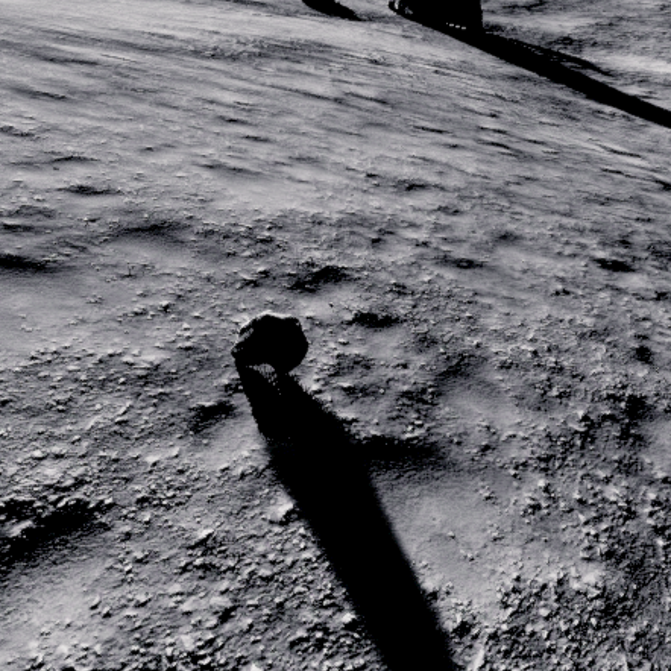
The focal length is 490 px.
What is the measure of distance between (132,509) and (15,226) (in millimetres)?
3863

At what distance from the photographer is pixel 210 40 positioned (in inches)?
705

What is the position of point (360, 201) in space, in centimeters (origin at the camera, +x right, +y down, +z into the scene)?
(47, -238, 842)

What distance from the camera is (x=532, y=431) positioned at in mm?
5028

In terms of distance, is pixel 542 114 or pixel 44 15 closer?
pixel 44 15

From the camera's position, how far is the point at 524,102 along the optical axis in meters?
20.6

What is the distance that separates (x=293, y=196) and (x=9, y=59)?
7.31 metres

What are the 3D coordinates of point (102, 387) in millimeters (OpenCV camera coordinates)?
(-1904, 419, 4185)

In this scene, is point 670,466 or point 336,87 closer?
point 670,466

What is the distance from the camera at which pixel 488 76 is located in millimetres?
24718

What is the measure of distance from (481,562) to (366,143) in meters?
9.65

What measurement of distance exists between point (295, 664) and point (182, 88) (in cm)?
1180

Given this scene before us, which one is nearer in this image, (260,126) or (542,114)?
(260,126)

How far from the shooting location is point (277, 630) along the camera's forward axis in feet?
10.1

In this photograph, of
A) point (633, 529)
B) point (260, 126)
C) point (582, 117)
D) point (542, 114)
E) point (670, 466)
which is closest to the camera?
point (633, 529)

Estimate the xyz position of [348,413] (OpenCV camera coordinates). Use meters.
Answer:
(0.14, 0.73, 4.64)

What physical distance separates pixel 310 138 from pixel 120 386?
7948 millimetres

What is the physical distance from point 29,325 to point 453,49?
114 ft

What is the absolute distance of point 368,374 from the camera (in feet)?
16.9

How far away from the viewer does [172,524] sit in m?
3.46

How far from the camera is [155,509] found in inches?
138

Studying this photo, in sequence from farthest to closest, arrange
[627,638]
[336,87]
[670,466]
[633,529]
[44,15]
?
[44,15] > [336,87] > [670,466] > [633,529] > [627,638]

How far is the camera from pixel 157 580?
3.17 m
